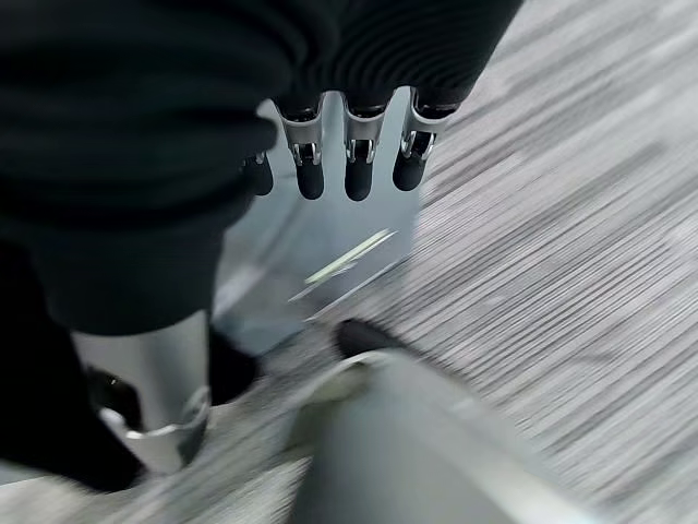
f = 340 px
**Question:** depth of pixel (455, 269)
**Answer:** about 591 mm

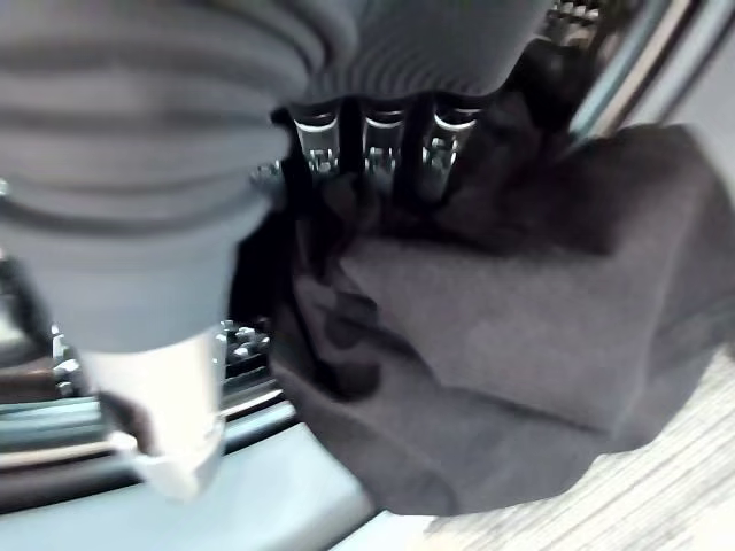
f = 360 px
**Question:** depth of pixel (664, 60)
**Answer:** about 135 mm

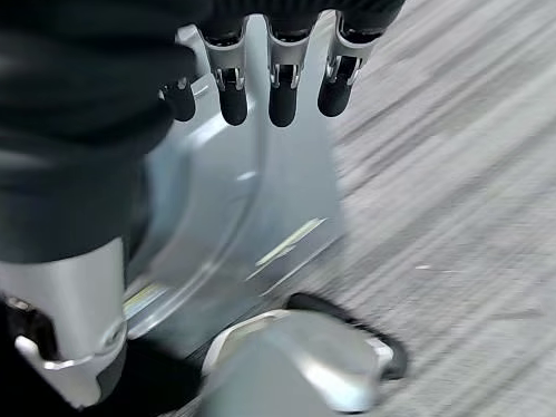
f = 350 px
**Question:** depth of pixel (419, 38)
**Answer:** about 706 mm

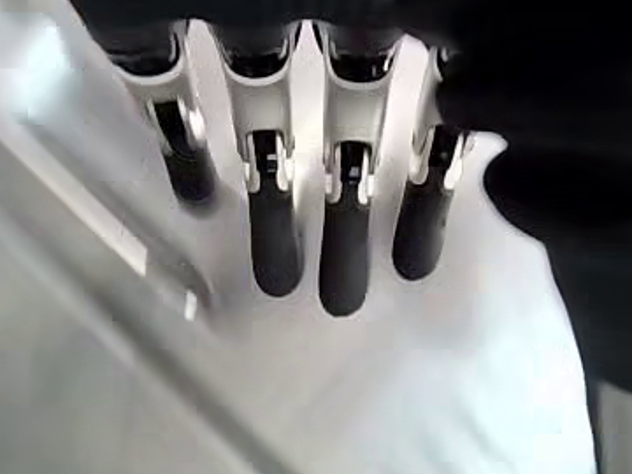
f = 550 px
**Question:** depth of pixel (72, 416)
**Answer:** about 171 mm

